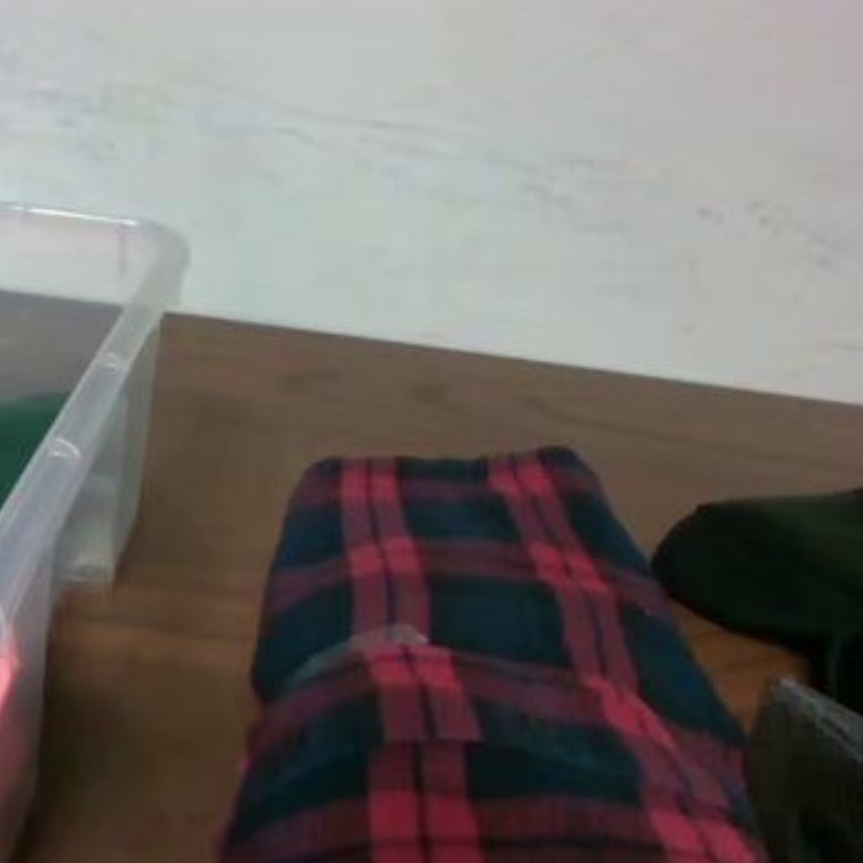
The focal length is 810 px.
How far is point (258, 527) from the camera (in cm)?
40.0
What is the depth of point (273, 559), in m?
0.354
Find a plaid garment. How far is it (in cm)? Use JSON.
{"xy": [495, 737], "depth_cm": 23.0}
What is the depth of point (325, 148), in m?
0.555
